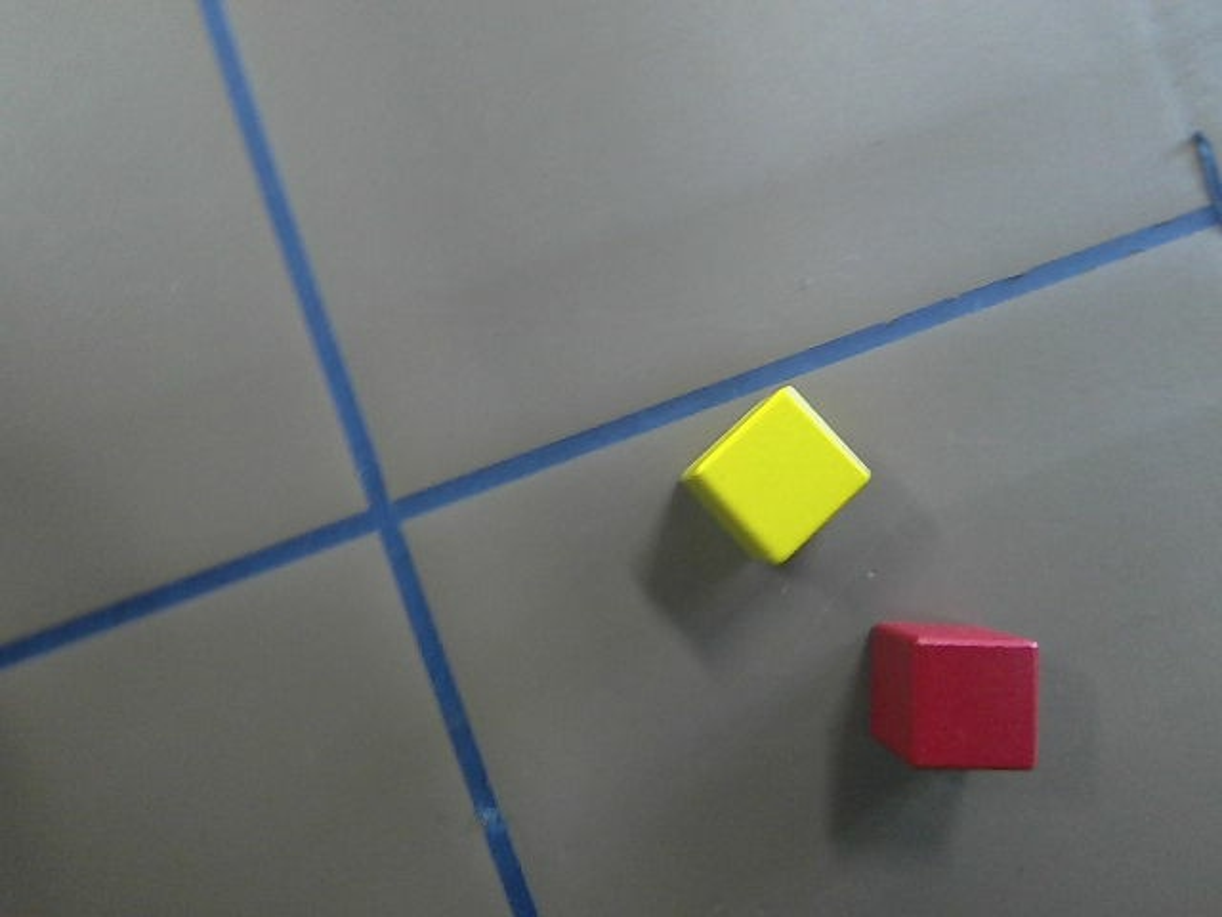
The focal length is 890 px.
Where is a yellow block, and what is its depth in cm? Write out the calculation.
Location: (778, 476)
Edge pixels: (723, 526), (830, 427)
Size in the image = √((830 - 723)² + (526 - 427)²) = 146 px
Actual size ≈ 5.6 cm
Distance = focal length · actual size / size in the image = 890 · 5.6 / 146 = 34.1 cm
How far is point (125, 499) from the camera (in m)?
0.37
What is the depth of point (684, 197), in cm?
39.1
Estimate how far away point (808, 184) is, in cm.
39.4
